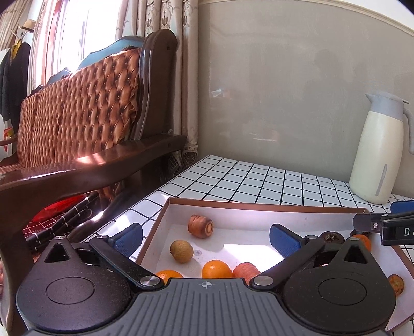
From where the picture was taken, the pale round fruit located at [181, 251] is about 21 cm away.
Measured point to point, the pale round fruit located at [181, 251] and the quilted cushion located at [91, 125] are 52 cm apart.
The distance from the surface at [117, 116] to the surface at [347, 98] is 64 cm.
